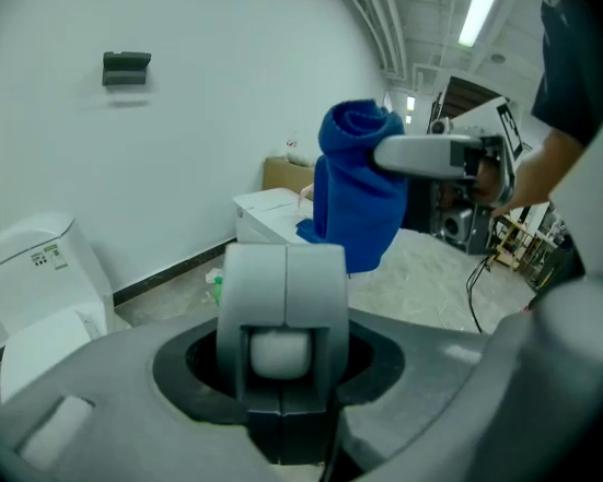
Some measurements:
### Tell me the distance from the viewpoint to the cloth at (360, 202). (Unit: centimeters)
12.4 cm, roughly.

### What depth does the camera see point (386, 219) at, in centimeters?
It's roughly 13.1 cm from the lens.

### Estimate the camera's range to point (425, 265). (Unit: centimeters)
I'd estimate 143.1 cm.

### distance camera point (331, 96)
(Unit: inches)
Looks like 50.3 in.

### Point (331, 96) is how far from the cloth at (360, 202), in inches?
They're about 71.7 in apart.

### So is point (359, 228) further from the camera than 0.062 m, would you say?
yes

